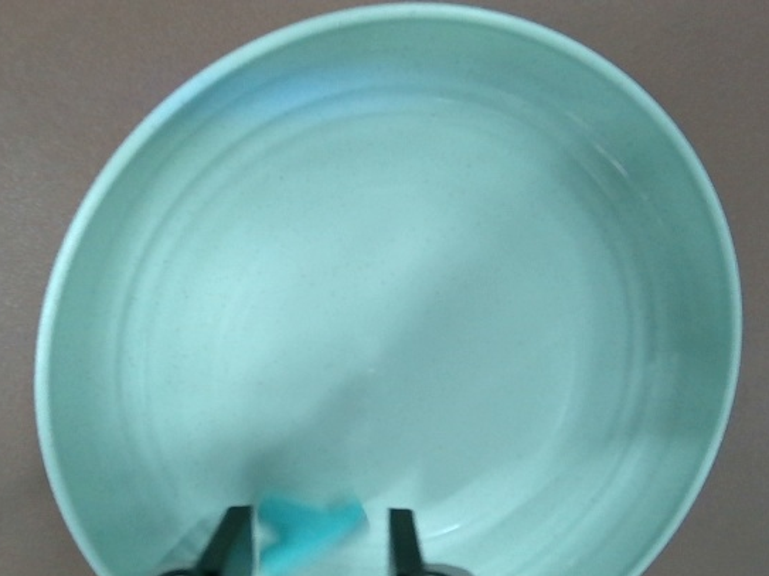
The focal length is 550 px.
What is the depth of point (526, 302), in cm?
17.1
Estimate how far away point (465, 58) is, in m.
0.139
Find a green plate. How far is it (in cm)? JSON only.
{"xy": [497, 283], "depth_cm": 16.8}
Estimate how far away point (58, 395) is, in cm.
13.6
